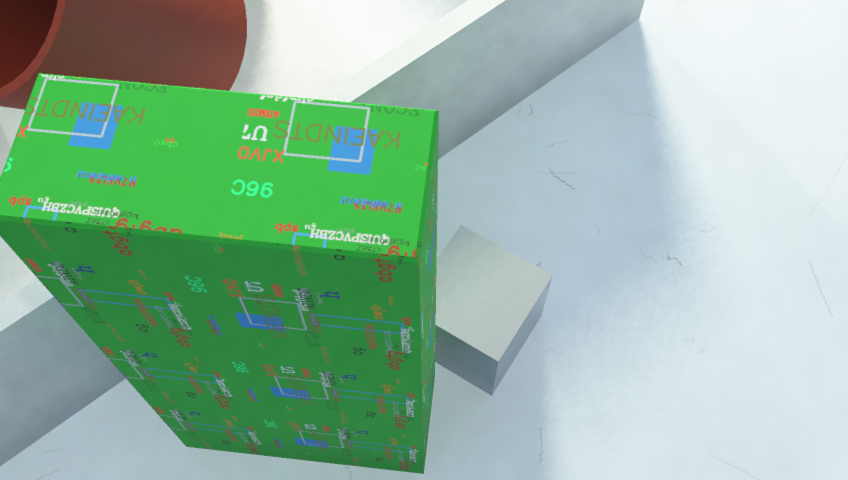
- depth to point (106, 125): 19.2 centimeters
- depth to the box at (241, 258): 18.6 centimeters
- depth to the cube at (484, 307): 32.0 centimeters
